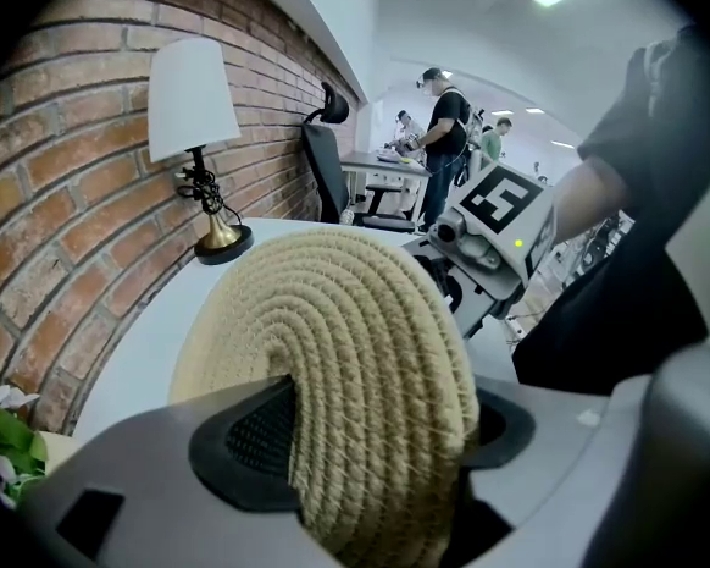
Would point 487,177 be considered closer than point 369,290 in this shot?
No

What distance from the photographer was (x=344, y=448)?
72 mm

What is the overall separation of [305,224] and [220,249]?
211 mm

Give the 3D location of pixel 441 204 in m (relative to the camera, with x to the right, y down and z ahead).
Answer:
(0.876, -0.817, 1.695)

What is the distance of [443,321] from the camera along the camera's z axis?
0.08 metres

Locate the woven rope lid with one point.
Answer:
(361,337)

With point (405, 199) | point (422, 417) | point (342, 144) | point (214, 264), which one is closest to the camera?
point (422, 417)

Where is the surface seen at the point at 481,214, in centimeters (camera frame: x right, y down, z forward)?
(10.2, -5.7, 12.6)

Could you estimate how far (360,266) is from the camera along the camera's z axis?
9.7 centimetres

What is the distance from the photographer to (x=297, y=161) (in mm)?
776

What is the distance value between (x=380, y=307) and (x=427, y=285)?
25 mm

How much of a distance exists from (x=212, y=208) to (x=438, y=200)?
6.243ft

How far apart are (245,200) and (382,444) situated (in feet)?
2.15

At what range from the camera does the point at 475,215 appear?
130 mm

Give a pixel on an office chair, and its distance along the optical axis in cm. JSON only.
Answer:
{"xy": [325, 155], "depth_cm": 76.8}

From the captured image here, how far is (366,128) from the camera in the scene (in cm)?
205.6

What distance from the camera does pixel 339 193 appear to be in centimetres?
94.6

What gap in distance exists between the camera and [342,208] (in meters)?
1.01

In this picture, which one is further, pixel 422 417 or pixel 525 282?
pixel 525 282
